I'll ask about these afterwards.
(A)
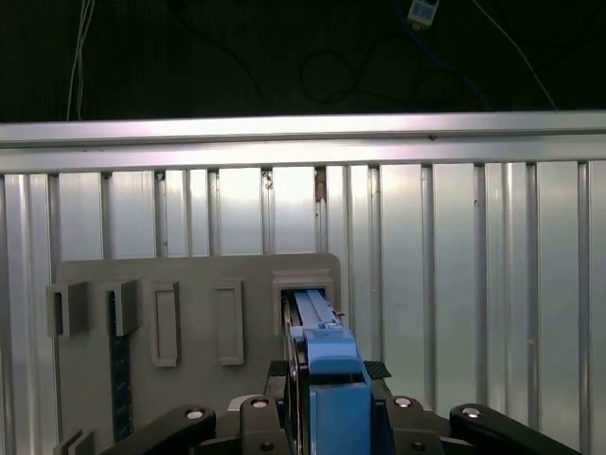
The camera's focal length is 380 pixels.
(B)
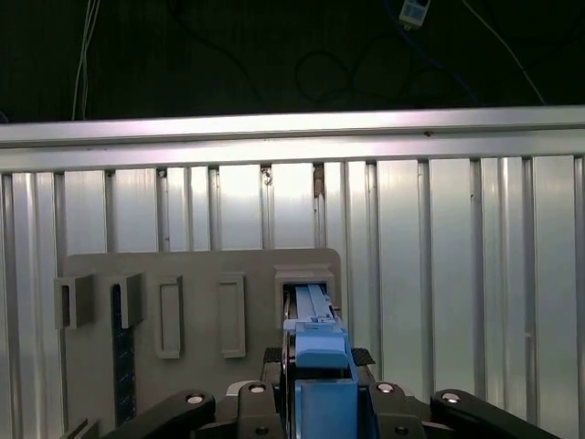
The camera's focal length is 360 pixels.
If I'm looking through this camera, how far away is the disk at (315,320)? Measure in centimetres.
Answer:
Approximately 15.6 centimeters.
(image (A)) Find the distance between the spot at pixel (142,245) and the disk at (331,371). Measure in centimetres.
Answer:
Approximately 19.4 centimeters.
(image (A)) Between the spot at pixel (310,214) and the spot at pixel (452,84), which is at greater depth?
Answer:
The spot at pixel (452,84).
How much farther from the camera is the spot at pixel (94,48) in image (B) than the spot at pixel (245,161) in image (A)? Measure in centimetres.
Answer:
83.5 centimeters.
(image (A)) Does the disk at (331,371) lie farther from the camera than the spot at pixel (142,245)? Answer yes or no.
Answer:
No.
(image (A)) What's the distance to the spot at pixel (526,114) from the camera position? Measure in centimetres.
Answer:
Approximately 28.0 centimeters.
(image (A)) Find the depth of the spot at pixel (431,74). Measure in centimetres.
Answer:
Approximately 110.8 centimeters.
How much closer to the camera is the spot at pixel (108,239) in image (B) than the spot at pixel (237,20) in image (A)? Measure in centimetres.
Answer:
82.3 centimeters.
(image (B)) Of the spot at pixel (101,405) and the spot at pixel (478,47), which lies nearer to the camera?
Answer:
The spot at pixel (101,405).
